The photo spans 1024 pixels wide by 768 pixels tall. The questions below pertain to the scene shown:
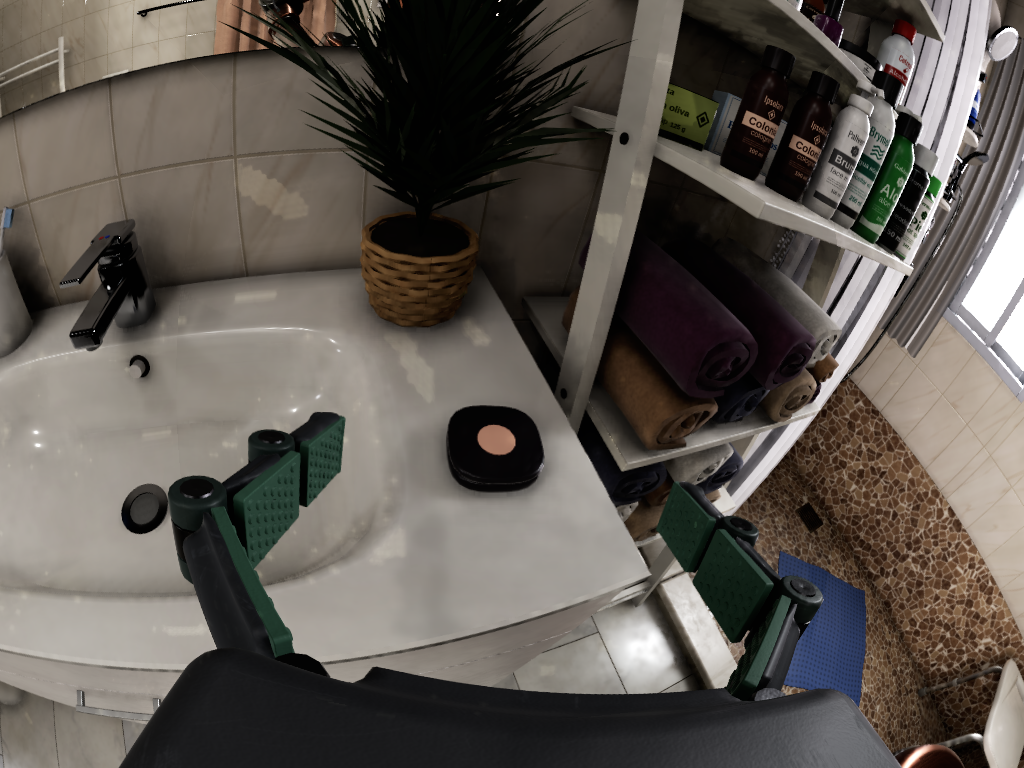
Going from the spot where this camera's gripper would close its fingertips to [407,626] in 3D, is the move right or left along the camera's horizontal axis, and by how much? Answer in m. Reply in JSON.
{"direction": "left", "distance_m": 0.061}

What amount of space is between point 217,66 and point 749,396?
676 mm

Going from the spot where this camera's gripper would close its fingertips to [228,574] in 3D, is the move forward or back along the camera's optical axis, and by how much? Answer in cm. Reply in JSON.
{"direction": "back", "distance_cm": 10.3}

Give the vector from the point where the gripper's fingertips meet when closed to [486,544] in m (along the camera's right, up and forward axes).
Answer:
(-0.016, -0.068, 0.105)

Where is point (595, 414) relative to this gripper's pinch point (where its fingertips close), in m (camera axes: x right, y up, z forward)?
(0.092, 0.005, 0.295)

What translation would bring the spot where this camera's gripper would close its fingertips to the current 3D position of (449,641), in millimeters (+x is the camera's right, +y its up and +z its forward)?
(-37, -117, 59)

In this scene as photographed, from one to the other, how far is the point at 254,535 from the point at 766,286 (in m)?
0.59

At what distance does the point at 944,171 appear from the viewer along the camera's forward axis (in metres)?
0.37

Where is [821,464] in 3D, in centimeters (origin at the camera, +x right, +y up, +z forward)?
(131.1, -34.1, 146.1)

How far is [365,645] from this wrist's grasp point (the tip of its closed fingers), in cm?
14.5

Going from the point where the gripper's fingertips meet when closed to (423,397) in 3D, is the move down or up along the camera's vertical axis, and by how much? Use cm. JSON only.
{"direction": "up", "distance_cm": 2.7}

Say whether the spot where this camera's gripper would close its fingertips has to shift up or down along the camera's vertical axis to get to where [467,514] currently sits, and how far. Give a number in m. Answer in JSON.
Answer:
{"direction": "down", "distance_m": 0.052}

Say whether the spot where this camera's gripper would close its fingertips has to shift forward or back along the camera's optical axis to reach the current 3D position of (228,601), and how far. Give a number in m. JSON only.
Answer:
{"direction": "back", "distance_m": 0.105}

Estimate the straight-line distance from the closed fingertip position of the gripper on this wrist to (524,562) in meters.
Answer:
0.13

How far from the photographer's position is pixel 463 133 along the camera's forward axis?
326 millimetres

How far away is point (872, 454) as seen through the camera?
4.035 feet

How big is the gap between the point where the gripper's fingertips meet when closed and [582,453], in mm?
192

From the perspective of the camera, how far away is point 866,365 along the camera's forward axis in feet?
4.10

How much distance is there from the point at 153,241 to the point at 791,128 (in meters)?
0.68

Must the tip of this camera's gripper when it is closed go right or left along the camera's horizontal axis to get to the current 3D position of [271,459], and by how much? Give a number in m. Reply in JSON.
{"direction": "left", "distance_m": 0.069}
